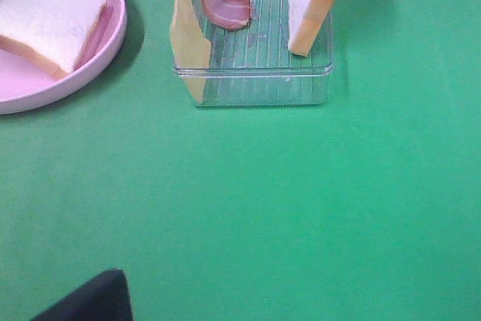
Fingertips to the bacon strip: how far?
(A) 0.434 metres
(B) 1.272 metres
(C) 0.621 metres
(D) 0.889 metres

(A) 0.434 metres

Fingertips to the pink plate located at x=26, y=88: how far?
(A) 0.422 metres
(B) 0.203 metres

(A) 0.422 metres

